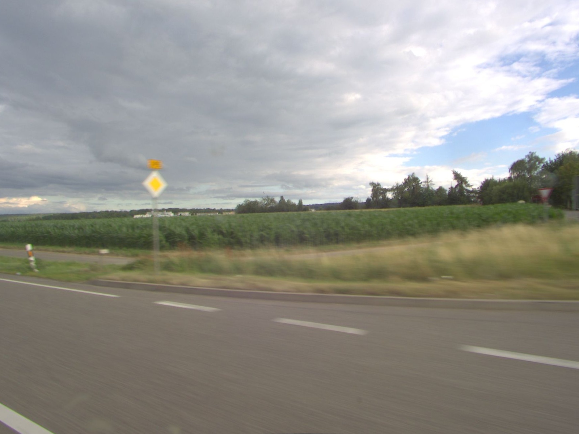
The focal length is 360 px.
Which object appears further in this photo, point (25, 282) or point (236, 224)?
point (236, 224)

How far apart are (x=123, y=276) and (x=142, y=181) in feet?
8.57

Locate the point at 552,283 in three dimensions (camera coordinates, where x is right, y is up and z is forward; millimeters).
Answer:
(5713, -1391, 7471)

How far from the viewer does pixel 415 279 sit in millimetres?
9187

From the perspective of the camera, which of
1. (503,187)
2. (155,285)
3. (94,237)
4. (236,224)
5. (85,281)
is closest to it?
(155,285)

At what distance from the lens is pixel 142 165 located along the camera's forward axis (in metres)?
10.2

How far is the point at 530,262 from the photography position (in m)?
8.55

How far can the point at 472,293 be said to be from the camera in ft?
22.1

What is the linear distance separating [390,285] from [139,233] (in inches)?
796

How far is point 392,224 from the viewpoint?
26.4 m

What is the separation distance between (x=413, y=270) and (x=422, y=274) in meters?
0.27

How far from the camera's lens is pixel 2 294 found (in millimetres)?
8506

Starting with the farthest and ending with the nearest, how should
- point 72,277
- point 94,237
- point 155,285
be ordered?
point 94,237 > point 72,277 > point 155,285

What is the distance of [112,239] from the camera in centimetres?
2530

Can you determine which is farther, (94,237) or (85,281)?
(94,237)

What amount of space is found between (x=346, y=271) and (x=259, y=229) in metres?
11.7

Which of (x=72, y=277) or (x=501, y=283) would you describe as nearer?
(x=501, y=283)

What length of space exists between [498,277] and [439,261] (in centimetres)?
158

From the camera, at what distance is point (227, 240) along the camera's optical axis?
21.9 meters

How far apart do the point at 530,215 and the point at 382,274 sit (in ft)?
91.4

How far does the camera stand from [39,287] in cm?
938

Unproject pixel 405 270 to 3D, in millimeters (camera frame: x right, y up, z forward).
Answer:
(3156, -1397, 9484)

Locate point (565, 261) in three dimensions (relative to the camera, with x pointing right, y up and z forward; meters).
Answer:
(7.50, -1.16, 9.36)
